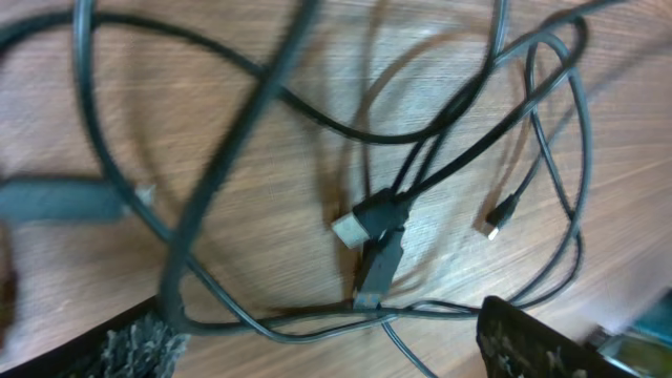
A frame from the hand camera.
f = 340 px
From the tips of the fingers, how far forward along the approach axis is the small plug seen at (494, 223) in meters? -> 0.099 m
